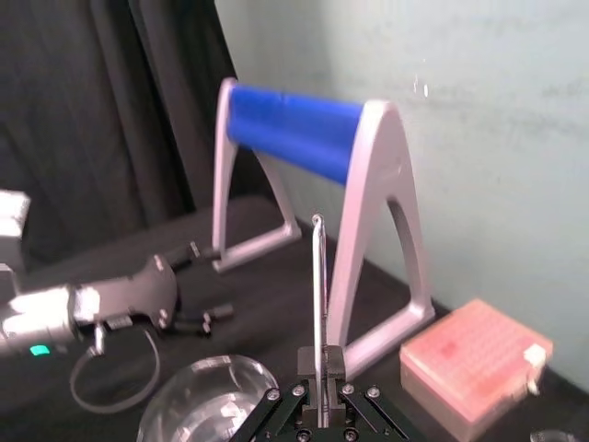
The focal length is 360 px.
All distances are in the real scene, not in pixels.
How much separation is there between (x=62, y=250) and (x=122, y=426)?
1000mm

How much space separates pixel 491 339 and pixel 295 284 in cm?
27.1

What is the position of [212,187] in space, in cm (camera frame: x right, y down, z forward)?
(-22.8, -10.5, 96.0)

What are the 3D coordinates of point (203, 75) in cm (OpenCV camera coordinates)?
(-23.6, -37.7, 90.2)

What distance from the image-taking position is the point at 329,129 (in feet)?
1.084

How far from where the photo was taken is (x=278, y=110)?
0.396 metres

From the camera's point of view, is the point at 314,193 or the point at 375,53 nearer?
the point at 375,53

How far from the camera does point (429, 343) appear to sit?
0.349m

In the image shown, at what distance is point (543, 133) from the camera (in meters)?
0.533

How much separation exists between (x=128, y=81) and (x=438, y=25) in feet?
2.384

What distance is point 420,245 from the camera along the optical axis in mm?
378

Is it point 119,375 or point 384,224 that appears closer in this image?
point 119,375

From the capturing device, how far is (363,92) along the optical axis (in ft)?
2.665

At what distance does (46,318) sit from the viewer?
0.328 meters

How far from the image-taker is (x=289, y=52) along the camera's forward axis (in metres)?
0.993

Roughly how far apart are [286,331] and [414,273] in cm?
17.4

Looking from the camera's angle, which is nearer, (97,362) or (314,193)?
(97,362)

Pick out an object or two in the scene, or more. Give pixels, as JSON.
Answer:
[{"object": "rod", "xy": [319, 294]}]
